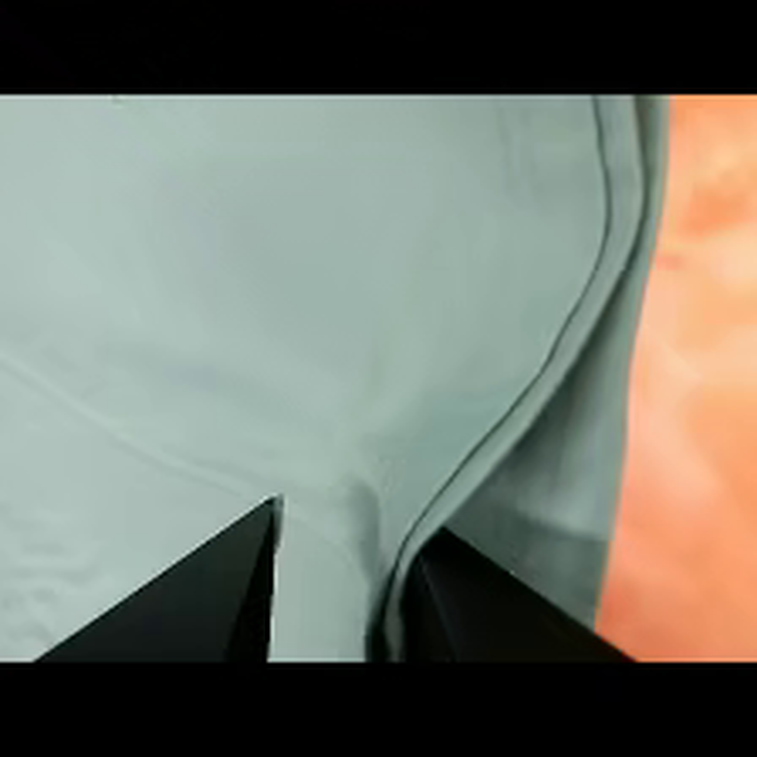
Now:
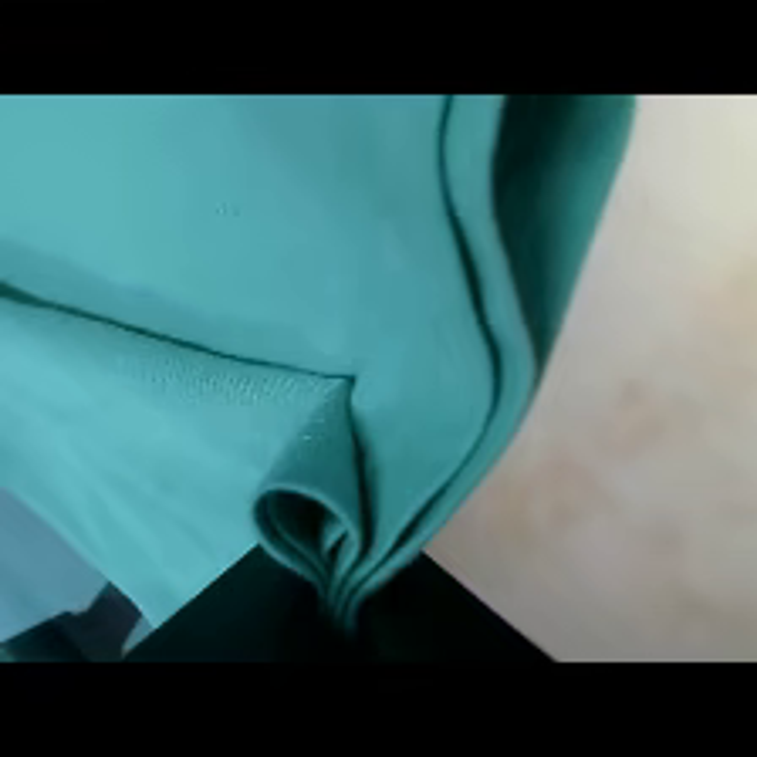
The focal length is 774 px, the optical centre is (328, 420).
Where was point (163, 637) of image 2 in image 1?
on the gripper
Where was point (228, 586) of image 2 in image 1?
on the gripper
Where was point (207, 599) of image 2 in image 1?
on the gripper
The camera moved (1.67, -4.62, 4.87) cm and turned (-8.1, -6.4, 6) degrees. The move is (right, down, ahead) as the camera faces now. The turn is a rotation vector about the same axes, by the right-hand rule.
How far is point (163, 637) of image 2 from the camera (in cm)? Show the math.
Match in image 1: it moves with the camera, so can't triangulate
Depth by eye ≈ 10.5 cm
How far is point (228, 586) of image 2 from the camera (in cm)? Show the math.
Match in image 1: it moves with the camera, so can't triangulate
Depth by eye ≈ 12.2 cm
